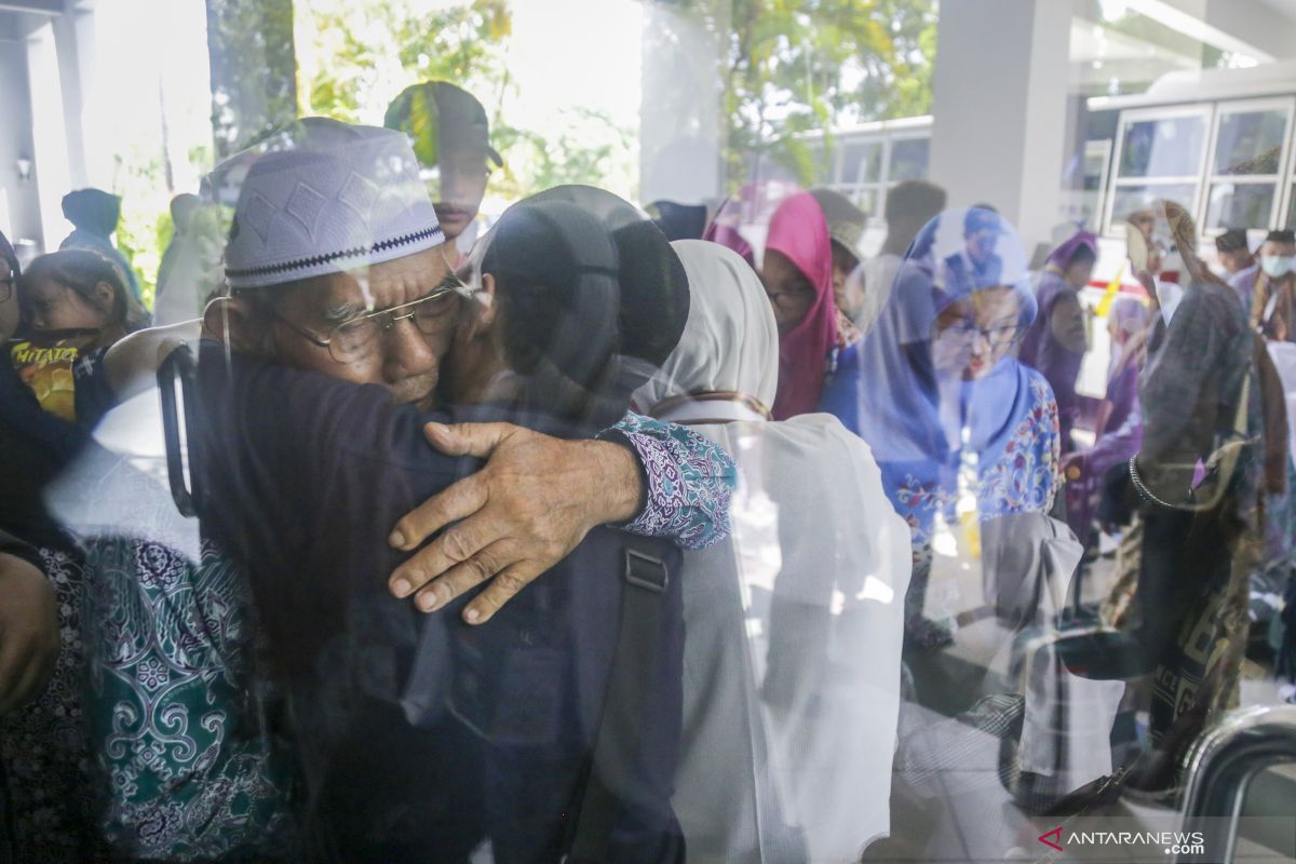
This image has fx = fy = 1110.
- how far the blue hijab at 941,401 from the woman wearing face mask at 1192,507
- 1.14 meters
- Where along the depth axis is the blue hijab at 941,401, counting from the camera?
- 2.45 meters
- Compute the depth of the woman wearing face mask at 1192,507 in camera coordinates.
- 3.11 meters
